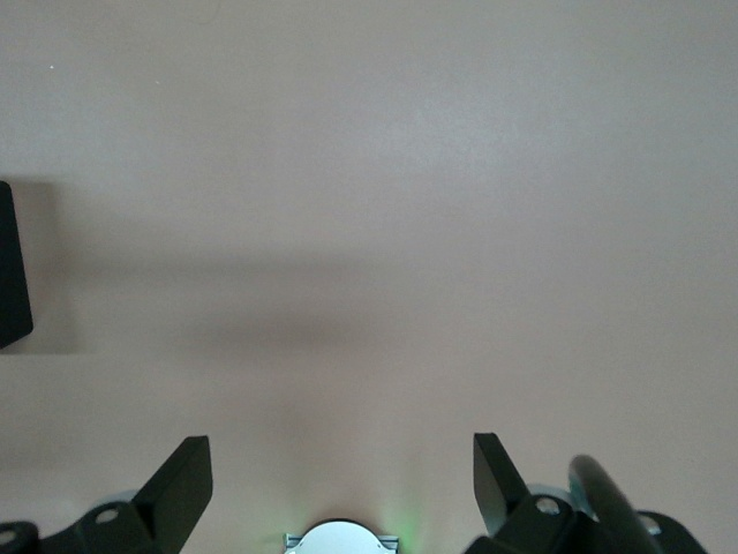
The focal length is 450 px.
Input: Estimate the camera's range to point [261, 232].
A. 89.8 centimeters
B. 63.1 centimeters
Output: B
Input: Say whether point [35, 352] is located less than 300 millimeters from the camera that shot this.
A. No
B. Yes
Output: A
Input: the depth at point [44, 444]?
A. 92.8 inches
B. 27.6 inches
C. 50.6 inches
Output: B
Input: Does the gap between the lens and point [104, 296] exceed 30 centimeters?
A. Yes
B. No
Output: A
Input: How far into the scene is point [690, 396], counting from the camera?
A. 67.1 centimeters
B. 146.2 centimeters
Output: A
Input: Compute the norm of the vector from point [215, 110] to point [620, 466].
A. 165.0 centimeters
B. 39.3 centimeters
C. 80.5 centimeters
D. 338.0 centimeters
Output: C
